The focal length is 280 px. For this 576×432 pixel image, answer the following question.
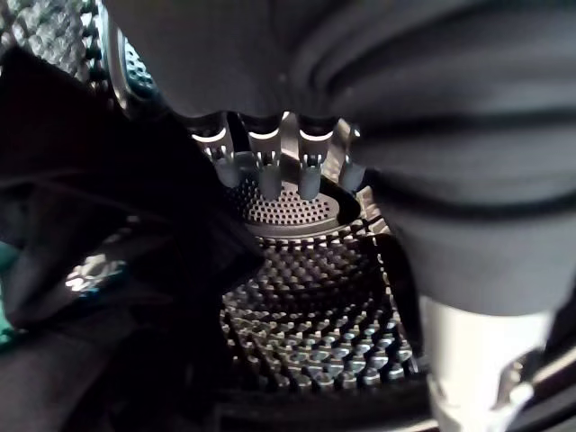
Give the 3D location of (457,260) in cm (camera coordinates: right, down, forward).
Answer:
(3.8, 0.7, 6.7)

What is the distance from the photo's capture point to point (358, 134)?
0.244ft

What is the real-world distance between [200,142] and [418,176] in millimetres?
95

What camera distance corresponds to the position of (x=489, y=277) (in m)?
0.066

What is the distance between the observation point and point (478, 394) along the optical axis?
0.092m

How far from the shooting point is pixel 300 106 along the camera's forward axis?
0.078m

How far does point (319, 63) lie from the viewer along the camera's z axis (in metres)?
0.060

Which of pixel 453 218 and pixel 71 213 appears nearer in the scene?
pixel 453 218

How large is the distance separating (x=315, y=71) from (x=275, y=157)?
0.285 feet

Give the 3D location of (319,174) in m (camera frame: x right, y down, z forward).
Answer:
(0.014, -0.034, 0.161)

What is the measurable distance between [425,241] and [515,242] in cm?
1.7

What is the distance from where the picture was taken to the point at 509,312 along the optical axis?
69 mm

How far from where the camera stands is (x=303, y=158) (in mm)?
148

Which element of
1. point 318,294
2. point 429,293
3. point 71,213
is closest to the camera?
point 429,293

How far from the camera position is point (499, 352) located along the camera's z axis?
79 mm

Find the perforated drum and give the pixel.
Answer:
(316,316)

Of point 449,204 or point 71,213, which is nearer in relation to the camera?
point 449,204

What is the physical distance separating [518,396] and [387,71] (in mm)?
102
